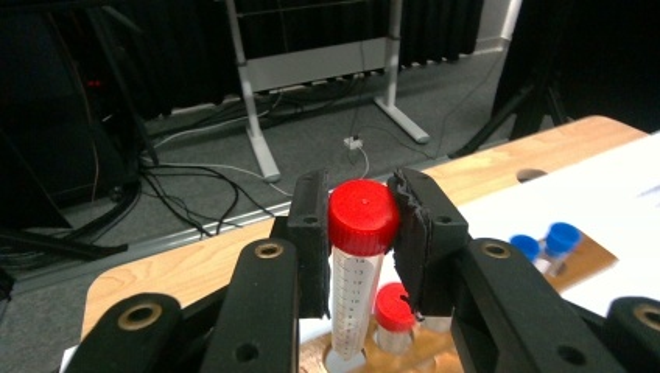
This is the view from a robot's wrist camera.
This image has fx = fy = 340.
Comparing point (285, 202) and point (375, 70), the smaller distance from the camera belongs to point (285, 202).
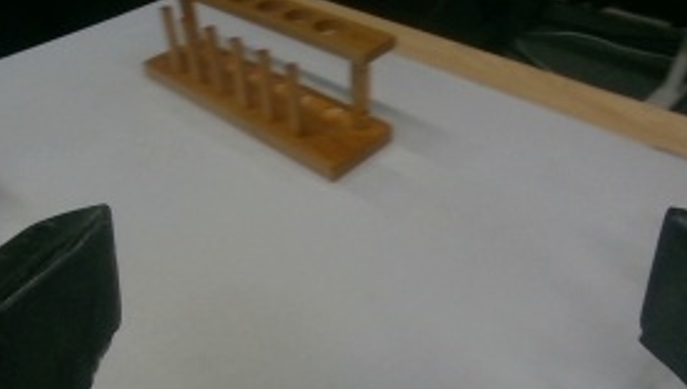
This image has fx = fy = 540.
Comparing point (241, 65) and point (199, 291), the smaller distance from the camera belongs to point (199, 291).
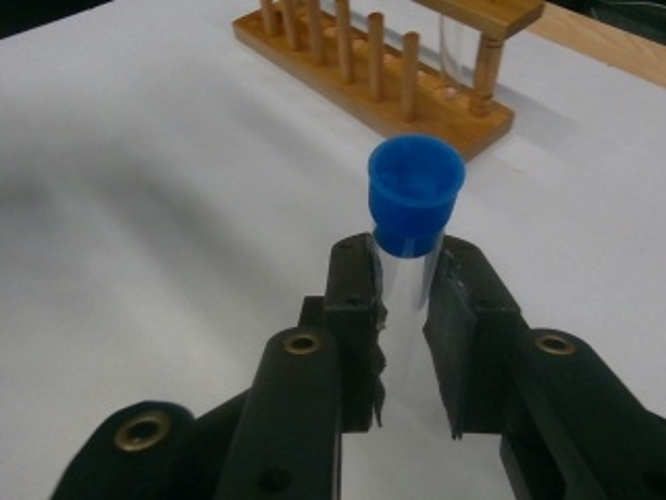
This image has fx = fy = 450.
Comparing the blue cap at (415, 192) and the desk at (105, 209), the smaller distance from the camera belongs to the blue cap.
